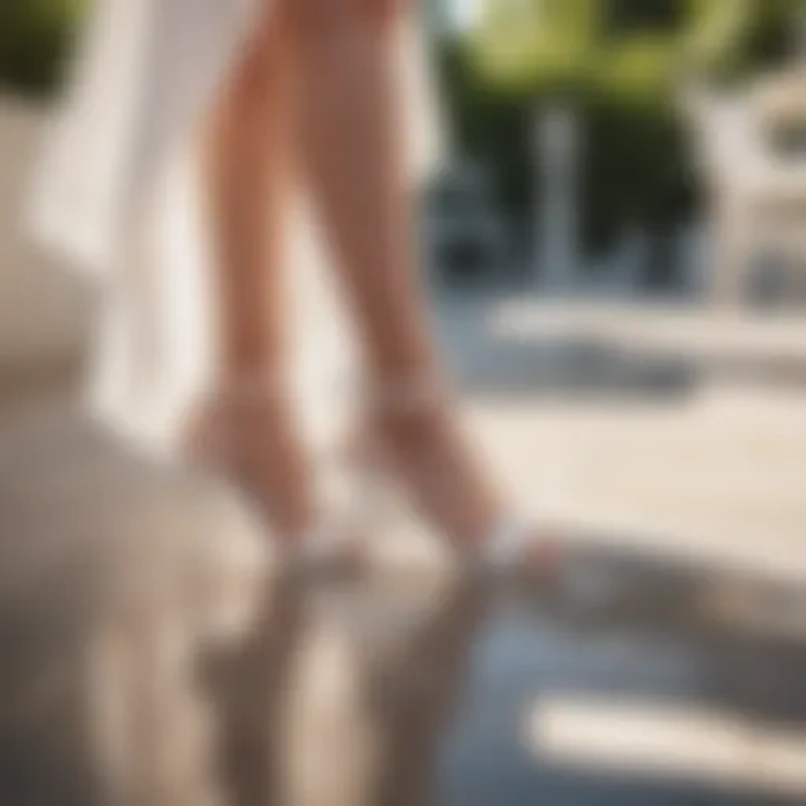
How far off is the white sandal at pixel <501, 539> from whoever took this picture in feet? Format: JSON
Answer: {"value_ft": 5.9}
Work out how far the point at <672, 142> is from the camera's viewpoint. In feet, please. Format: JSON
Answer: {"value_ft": 5.7}
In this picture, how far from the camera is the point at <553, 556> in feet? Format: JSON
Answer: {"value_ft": 5.9}
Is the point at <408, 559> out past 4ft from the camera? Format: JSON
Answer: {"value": true}
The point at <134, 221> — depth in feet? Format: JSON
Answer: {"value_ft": 6.0}
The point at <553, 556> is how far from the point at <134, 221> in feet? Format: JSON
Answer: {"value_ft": 1.4}
